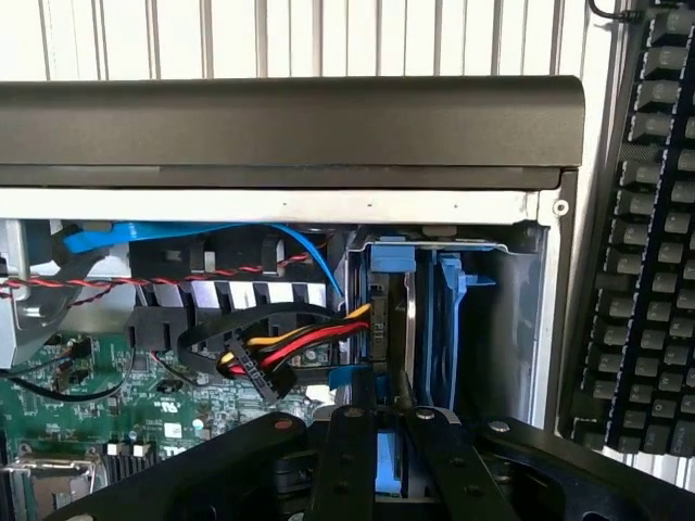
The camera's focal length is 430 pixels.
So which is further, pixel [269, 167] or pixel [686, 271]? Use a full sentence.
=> As for pixel [269, 167] and pixel [686, 271], the farther away is pixel [686, 271].
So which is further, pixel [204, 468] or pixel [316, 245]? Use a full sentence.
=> As for pixel [204, 468] and pixel [316, 245], the farther away is pixel [316, 245].
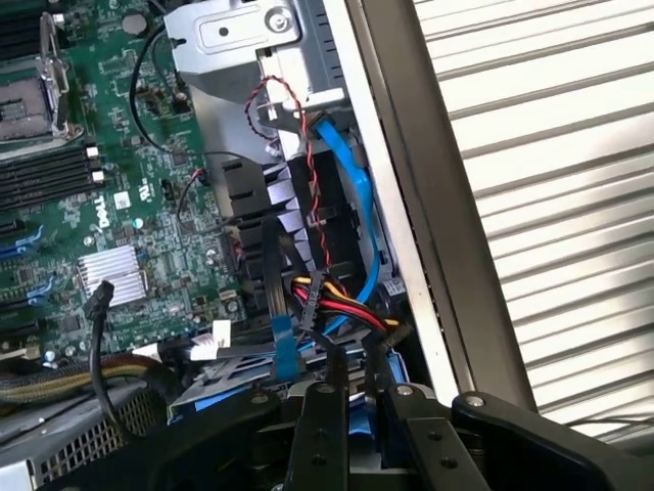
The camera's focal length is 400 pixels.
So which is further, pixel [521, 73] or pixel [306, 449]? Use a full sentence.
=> As for pixel [521, 73] and pixel [306, 449], the farther away is pixel [521, 73].
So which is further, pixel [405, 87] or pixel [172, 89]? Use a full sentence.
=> As for pixel [405, 87] and pixel [172, 89], the farther away is pixel [172, 89].
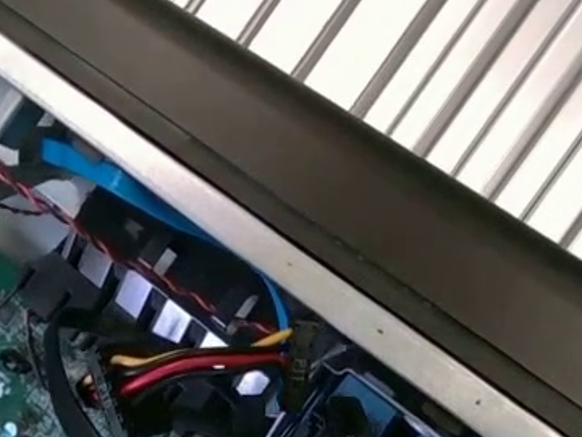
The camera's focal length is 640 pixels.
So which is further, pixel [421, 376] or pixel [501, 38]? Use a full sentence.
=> As for pixel [421, 376] and pixel [501, 38], the farther away is pixel [501, 38].
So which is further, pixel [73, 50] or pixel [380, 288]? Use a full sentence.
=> As for pixel [73, 50] and pixel [380, 288], the farther away is pixel [73, 50].
